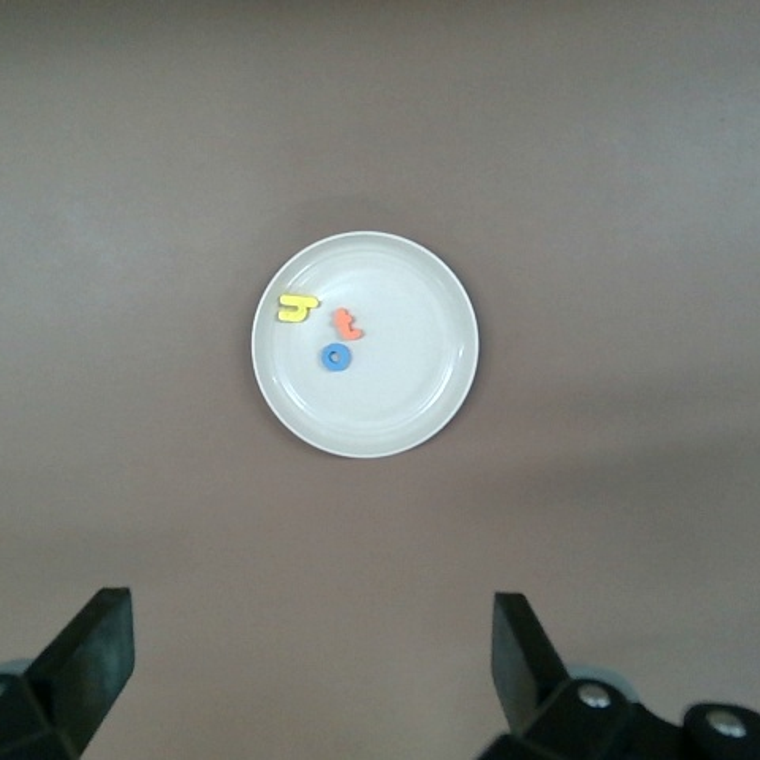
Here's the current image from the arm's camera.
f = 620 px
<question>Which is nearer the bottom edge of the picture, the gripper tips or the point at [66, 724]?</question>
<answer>the point at [66, 724]</answer>
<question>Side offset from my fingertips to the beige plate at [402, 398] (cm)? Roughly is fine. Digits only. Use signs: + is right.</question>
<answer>+5</answer>
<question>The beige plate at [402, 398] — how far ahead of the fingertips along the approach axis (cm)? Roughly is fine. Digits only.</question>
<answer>40</answer>
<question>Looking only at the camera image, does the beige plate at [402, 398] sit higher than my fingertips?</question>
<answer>yes</answer>
